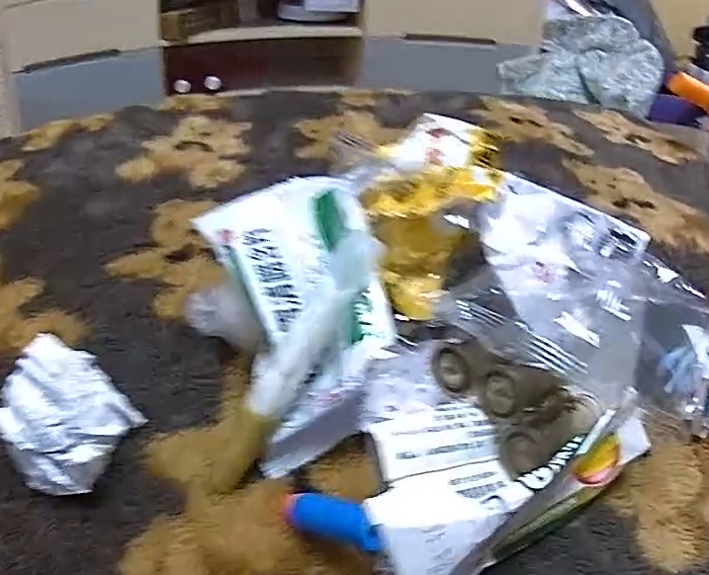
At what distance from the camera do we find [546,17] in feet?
5.229

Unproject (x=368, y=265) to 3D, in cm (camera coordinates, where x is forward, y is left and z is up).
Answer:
(21.7, -0.5, 0.8)

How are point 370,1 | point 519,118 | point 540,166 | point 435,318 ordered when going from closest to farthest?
point 435,318 < point 540,166 < point 519,118 < point 370,1

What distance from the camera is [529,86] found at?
1.577 metres

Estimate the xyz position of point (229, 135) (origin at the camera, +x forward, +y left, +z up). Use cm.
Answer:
(46.2, 9.6, 12.1)

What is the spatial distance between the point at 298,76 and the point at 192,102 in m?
1.151

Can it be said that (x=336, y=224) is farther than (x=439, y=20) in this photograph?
No

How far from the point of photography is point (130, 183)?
0.392m

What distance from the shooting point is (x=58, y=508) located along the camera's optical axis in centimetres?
18.4

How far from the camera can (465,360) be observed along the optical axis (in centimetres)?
19.9

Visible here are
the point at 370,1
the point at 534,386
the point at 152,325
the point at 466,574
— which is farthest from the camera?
the point at 370,1

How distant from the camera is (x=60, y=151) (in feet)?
1.476

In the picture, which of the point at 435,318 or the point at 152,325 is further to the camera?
the point at 152,325

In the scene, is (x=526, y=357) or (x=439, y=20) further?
(x=439, y=20)

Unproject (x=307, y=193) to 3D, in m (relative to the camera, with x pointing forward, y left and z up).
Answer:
(0.256, 0.020, 0.040)

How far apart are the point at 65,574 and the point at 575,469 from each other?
173 millimetres

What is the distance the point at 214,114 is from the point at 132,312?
0.281 metres

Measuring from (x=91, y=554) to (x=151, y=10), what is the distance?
146.6 centimetres

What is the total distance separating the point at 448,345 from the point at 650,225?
10.09 inches

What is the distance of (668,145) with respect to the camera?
21.38 inches

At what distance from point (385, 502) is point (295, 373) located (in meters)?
0.073

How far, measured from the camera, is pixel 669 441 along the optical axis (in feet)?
0.727

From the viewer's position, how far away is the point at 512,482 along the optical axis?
16.0 centimetres
